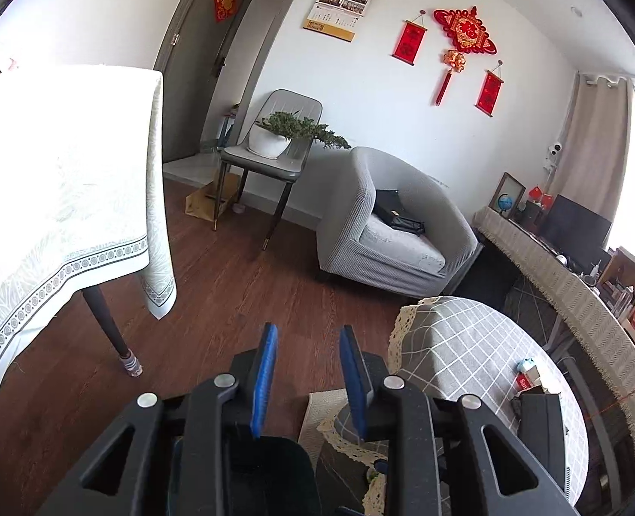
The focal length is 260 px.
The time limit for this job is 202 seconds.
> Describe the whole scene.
A room with a reddish-brown wood-look floor holds a covered armchair, a chair with a plant on its seat, and several surfaces draped in cloth. Red decorations and a calendar hang on the white wall, and a monitor stands on a desk to the right. A dark gripper with blue-lined fingers reaches in from the bottom.
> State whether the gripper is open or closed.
The gripper is open.
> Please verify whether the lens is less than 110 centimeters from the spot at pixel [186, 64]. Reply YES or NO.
NO
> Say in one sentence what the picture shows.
A gripper is held out in a home interior with cloth-covered tables, a grey armchair, a plant on a chair and a desk with a monitor.
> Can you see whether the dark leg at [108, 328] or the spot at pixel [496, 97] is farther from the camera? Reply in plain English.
The spot at pixel [496, 97] is the more distant one.
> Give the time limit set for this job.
The time limit is 202 seconds.
